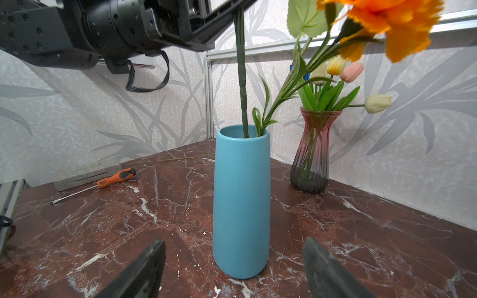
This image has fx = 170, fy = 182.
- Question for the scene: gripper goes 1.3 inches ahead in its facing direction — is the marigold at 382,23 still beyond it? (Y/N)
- Y.
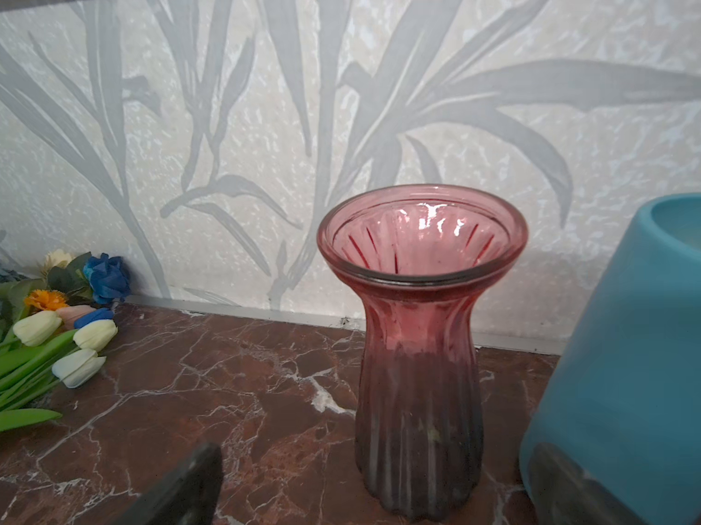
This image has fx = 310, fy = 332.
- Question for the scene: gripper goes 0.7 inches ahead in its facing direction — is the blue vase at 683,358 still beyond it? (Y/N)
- Y.
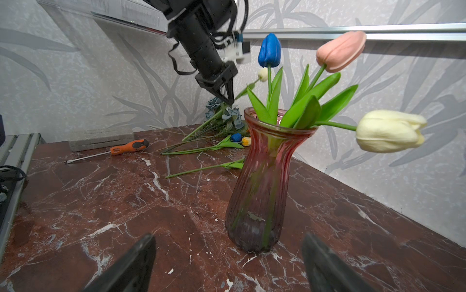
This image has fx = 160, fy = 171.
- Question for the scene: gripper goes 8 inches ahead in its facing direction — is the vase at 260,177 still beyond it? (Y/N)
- N.
